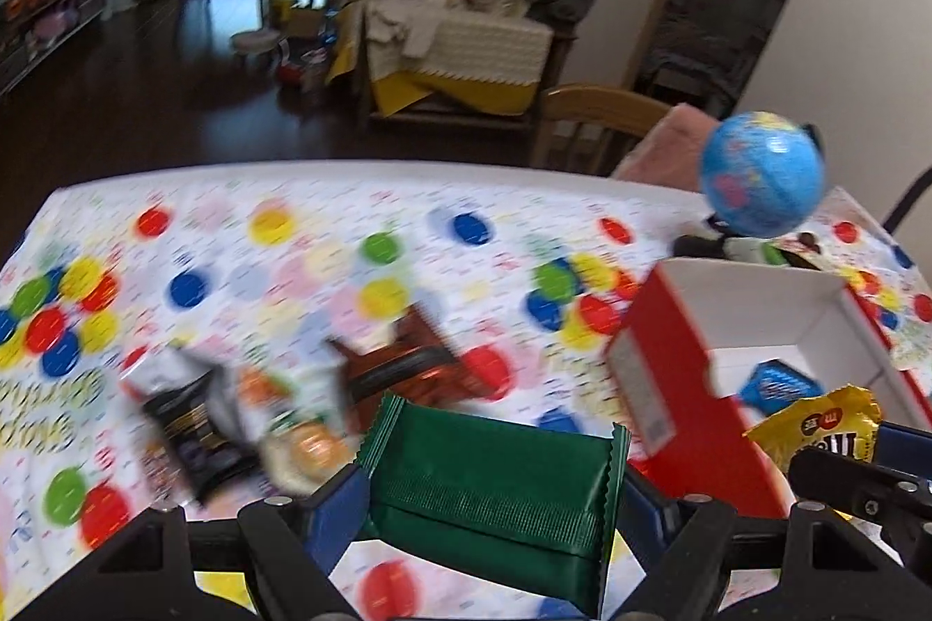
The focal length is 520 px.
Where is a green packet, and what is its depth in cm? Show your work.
Pixel: (486, 498)
Edge pixels: (472, 575), (497, 421)
Size in the image = √((497 − 472)² + (575 − 421)²) = 156 px
True size ≈ 4.4 cm
Distance = focal length × true size / size in the image = 520 × 4.4 / 156 = 14.7 cm
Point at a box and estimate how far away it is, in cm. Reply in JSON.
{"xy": [788, 307], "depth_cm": 47.1}
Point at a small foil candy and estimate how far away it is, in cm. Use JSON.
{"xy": [772, 385], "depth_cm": 42.9}
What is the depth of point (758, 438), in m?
0.188
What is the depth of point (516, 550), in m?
0.129
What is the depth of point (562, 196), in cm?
60.4
